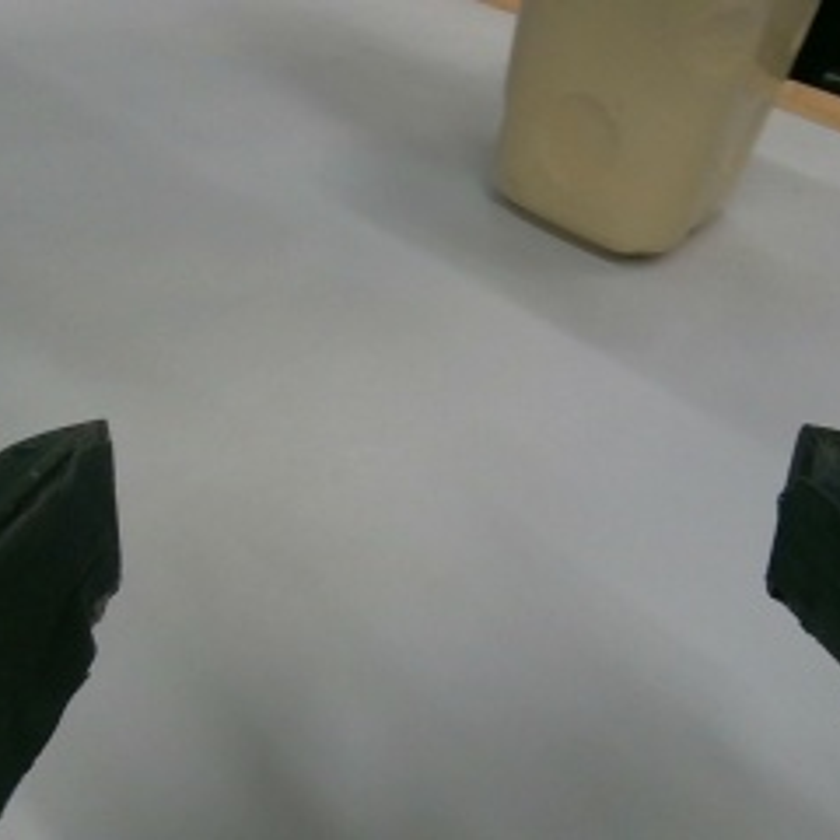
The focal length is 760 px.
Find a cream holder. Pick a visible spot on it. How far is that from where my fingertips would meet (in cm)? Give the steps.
Where the fingertips would meet: pixel (426, 463), depth ≈ 11.2 cm
Cream holder: pixel (638, 113), depth ≈ 24.6 cm
Ahead = object depth - fingertip depth = 24.6 - 11.2 = 13.4 cm
Right of the fingertips ≈ 8.0 cm
Down from the fingertips ≈ -10.6 cm
Distance = √(ahead² + right² + down²) = √(13.4² + 8.0² + (-10.6)²) = 18.9 cm
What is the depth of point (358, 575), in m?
0.193
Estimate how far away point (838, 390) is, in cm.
24.6
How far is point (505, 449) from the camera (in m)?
0.224
